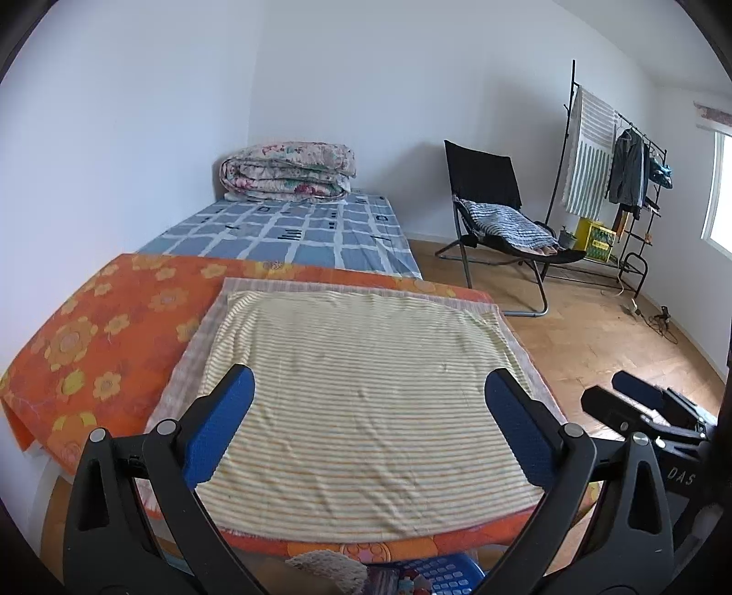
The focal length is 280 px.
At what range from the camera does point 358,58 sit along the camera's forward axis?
1395mm

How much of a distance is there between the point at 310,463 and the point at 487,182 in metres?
1.760

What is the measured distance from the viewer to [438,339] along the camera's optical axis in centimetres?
52.1

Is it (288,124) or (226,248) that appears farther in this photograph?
(288,124)

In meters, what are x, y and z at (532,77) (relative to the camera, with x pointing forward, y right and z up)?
(1.388, 1.243, 1.588)

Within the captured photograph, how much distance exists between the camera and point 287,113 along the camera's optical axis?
155.1 cm

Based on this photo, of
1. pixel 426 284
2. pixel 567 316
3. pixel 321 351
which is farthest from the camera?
pixel 567 316

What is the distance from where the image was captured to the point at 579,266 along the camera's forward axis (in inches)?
76.48

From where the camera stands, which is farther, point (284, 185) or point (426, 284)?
point (284, 185)

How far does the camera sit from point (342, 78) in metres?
1.463

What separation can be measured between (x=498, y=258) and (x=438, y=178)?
28.92 inches

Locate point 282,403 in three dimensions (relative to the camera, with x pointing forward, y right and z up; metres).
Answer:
(0.347, -0.115, -0.155)

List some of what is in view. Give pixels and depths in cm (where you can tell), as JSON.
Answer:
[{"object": "orange flowered cloth", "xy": [105, 339]}, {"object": "black folding chair", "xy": [483, 177], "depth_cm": 157.8}, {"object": "blue plastic basket", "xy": [435, 575]}, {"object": "blue checked sheet", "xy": [298, 229], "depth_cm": 105.5}, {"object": "folded floral quilt", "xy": [288, 171], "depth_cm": 133.3}, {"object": "clothes rack", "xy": [570, 99], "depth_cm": 119.0}]

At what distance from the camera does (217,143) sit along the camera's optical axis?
120.7cm

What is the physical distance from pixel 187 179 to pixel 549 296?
2084mm

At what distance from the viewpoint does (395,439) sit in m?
0.326

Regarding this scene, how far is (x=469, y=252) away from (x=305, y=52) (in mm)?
1827

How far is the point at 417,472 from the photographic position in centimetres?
28.6
